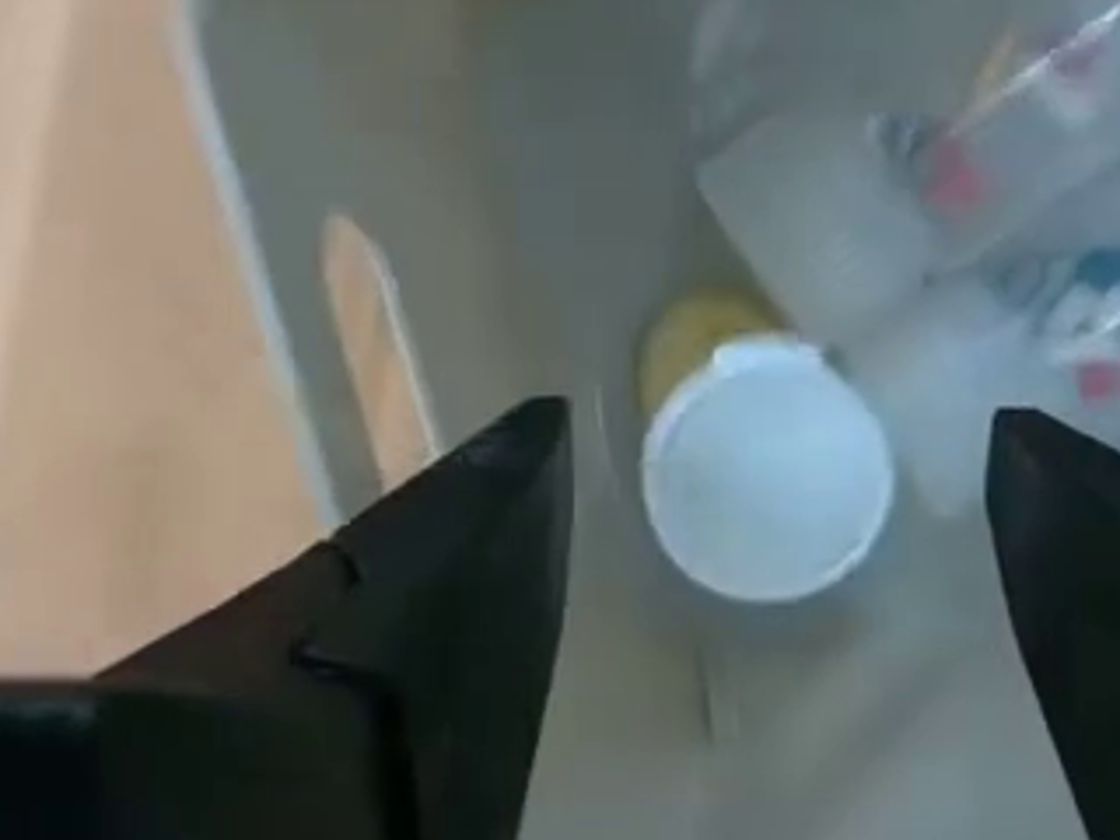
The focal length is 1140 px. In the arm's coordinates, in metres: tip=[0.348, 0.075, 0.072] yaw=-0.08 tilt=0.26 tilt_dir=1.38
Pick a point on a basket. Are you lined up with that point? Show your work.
Basket: at (267, 155)
Going straight down, the gripper lands at: (791, 448)
Offset right in the image ≈ -0.048 m
Offset up in the image ≈ 0.030 m
Image right, in the arm's axes = (cos(yaw), sin(yaw)) = (cos(-0.08), sin(-0.08)) = (0.997, -0.080)
Image up, in the arm's axes = (-sin(yaw), cos(yaw)) = (0.080, 0.997)
Move = offset right × image right + offset up × image up = -0.048 × (0.997, -0.080) + 0.030 × (0.080, 0.997) = (-0.045, 0.034) m
Target = tip + move = (0.348, 0.075) + (-0.045, 0.034) = (0.303, 0.109) m
Length of the move = √((-0.045)² + 0.034²) = 0.056 m
Lined up (within 0.02 m)? 0.056 ≥ 0.02, so no
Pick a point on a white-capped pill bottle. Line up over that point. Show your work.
White-capped pill bottle: at (768, 470)
Going straight down, the gripper lands at: (791, 448)
Offset right in the image ≈ -0.003 m
Offset up in the image ≈ -0.002 m
Image right, in the arm's axes = (cos(yaw), sin(yaw)) = (cos(-0.08), sin(-0.08)) = (0.997, -0.080)
Image up, in the arm's axes = (-sin(yaw), cos(yaw)) = (0.080, 0.997)
Move = offset right × image right + offset up × image up = -0.003 × (0.997, -0.080) + (-0.002) × (0.080, 0.997) = (-0.003, -0.002) m
Target = tip + move = (0.348, 0.075) + (-0.003, -0.002) = (0.345, 0.073) m
Length of the move = √((-0.003)² + (-0.002)²) = 0.004 m
Lined up before moving (within 0.02 m)? 0.004 < 0.02, so yes
